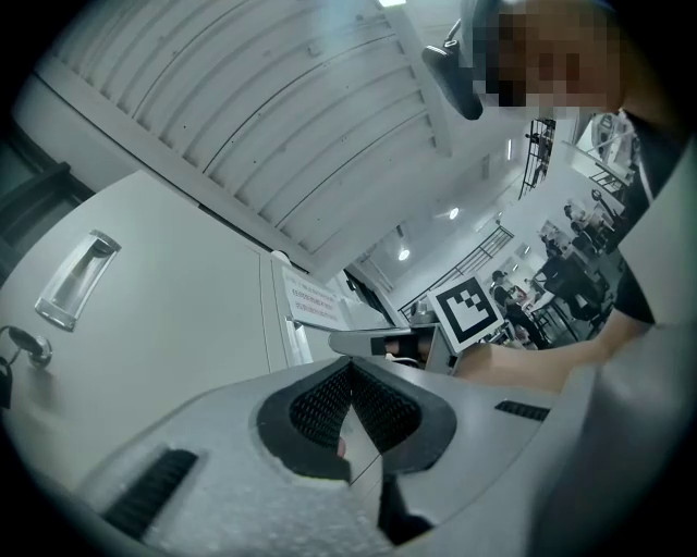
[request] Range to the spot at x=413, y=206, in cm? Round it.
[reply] 149 centimetres
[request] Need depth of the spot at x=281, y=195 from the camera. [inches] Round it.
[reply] 46 inches
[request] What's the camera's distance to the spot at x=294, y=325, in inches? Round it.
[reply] 11 inches
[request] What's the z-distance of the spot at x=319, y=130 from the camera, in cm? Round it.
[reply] 95 centimetres
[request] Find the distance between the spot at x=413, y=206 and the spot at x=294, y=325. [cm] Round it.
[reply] 162 centimetres
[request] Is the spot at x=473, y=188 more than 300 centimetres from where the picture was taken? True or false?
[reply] True
